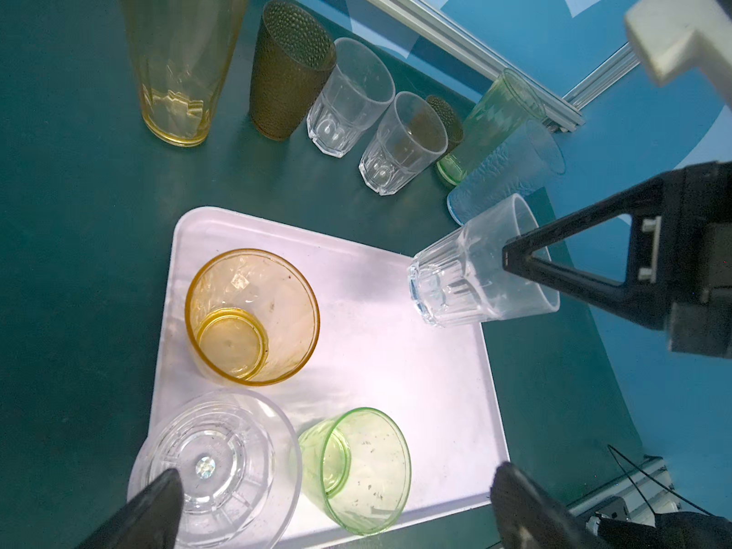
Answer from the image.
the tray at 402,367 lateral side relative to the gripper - right
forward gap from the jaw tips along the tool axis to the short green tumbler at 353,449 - 128 mm
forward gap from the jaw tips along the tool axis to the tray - 212 mm
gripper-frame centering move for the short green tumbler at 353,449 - right: 17 mm; down: 144 mm
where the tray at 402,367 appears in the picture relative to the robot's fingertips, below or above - above
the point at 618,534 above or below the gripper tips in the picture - below
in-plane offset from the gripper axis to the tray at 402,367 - right: 76 mm; down: 126 mm
